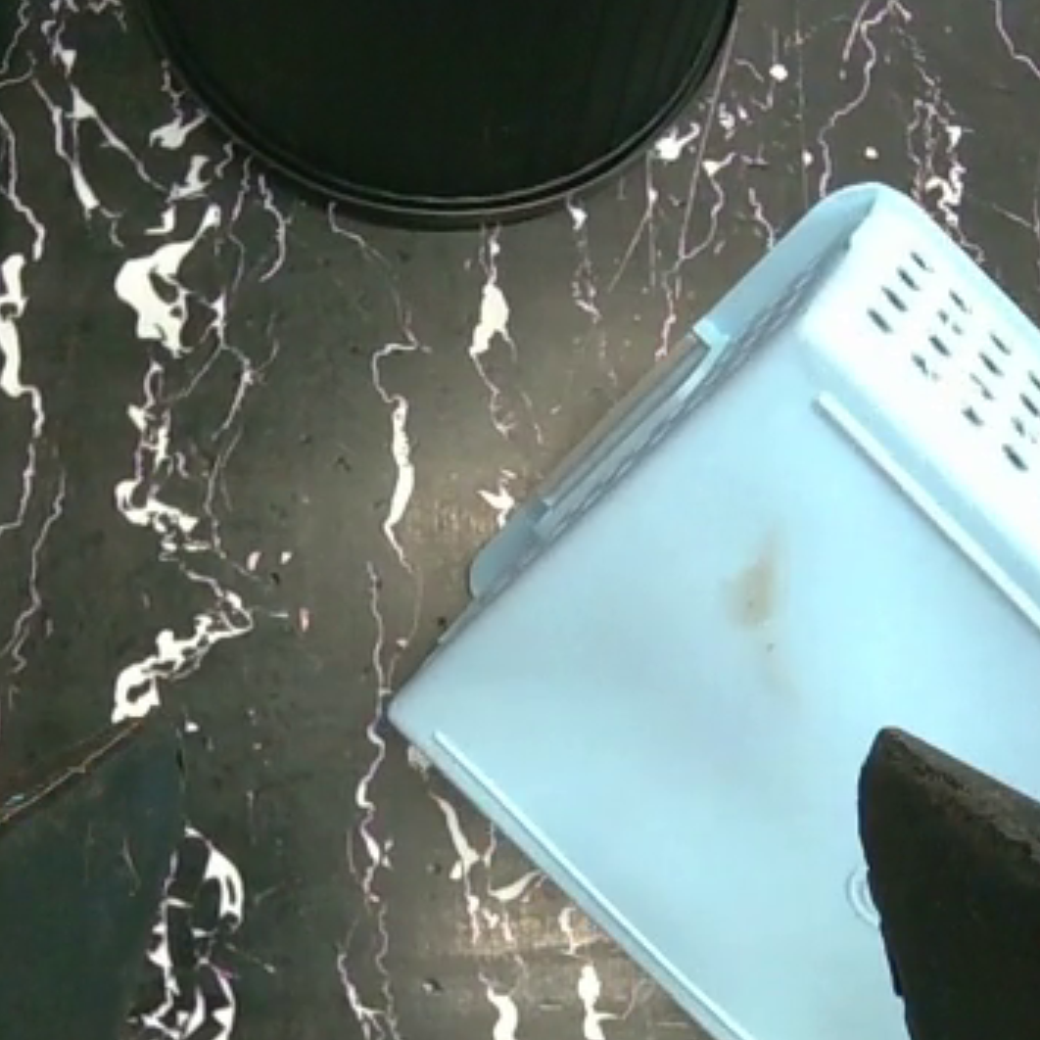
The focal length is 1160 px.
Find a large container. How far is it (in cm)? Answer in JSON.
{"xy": [436, 54], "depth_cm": 33.6}
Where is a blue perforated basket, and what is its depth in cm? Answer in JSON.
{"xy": [865, 515], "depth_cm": 25.3}
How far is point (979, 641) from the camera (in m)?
0.260
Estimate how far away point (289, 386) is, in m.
0.430
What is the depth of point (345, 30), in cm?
33.0
